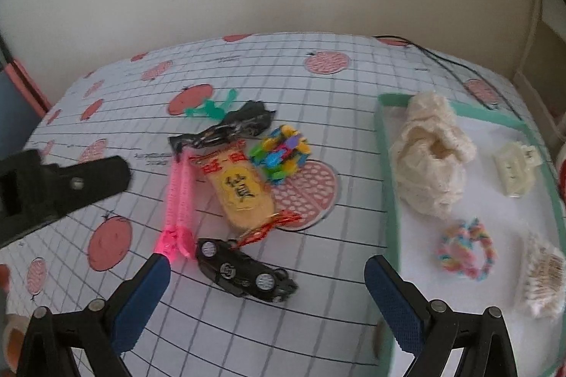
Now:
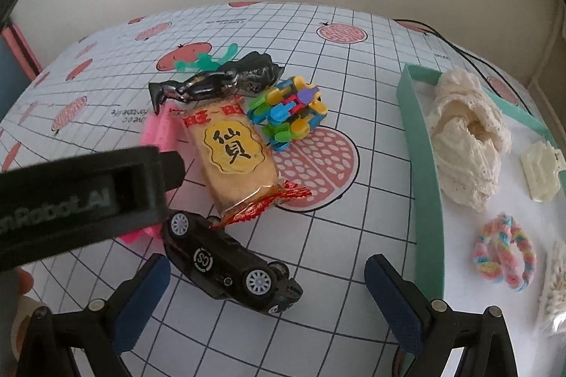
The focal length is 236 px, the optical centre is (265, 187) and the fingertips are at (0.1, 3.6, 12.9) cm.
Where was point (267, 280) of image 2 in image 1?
[271, 280]
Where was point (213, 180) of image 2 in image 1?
[229, 215]
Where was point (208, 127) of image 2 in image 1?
[221, 174]
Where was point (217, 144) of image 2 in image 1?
[229, 188]
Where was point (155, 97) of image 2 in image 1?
[175, 148]
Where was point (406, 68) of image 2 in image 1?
[379, 97]
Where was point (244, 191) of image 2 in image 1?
[252, 221]
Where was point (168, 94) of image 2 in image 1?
[184, 144]
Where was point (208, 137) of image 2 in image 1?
[222, 182]
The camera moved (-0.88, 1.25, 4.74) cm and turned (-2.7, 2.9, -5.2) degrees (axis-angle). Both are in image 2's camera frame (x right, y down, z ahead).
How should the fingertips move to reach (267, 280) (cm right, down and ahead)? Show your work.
In image 1: (271, 280)
Lens distortion: small
With the camera's turn undone = (271, 280) rotated by (2.7, -2.9, 5.2) degrees = (251, 267)
Parallax in x = 251 - 267 = -16 px
Pixels from centre = 251 - 265 = -14 px
Depth = (focal length * move right - pixels from centre * move ahead) / parallax = (236 * (-0.88) - (-14) * 4.74) / (-16) = (-207.68 - (-66.36)) / (-16) = -141.32 / (-16) = 8.8 cm
Right of the camera ~ 0.1 cm
Down from the camera ~ 3.7 cm
From the fingertips = (right, down, depth) - fingertips = (0.1, 3.7, 8.8) - (0.1, 3.6, 12.9) = (0.0, 0.1, -4.1) cm
Would closing now pinch that exact spot? maybe
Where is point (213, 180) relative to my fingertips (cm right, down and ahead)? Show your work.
In image 1: (229, 215)
Lens distortion: small
With the camera's turn undone = (229, 215) rotated by (2.7, -2.9, 5.2) degrees = (215, 200)
Parallax in y = 200 - 180 = 20 px
Pixels from centre = 200 - 187 = 13 px
Depth = (focal length * move down - pixels from centre * move ahead) / parallax = (236 * 1.25 - 13 * 4.74) / 20 = (295 - 61.62) / 20 = 233.38 / 20 = 11.7 cm
Right of the camera = (x - centre x) * depth / focal length = (213 - 265) * 11.7 / 236 = -2.6 cm
Down from the camera = (y - centre y) * depth / focal length = (180 - 187) * 11.7 / 236 = -0.3 cm
From the fingertips = (right, down, depth) - fingertips = (-2.6, -0.3, 11.7) - (0.1, 3.6, 12.9) = (-2.7, -3.9, -1.2) cm
Would closing now pinch that exact spot? no
